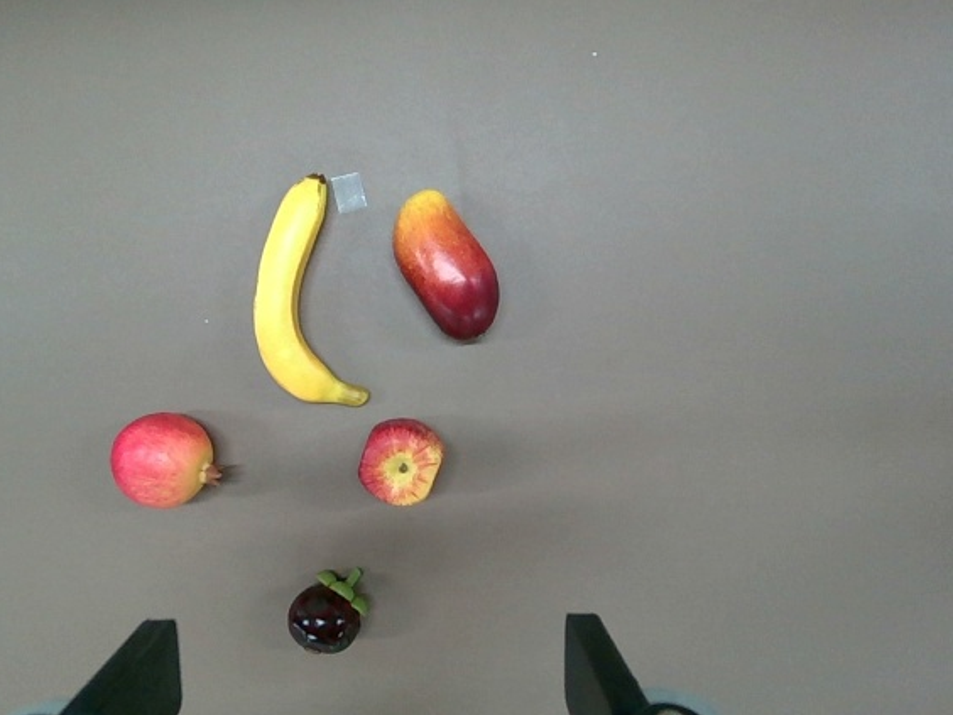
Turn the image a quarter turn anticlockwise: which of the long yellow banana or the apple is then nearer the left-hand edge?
The long yellow banana
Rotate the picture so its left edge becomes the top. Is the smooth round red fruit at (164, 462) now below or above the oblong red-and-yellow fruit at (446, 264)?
Above
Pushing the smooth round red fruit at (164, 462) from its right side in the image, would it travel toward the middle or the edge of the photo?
The edge
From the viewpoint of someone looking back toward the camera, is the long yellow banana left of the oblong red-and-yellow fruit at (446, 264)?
No
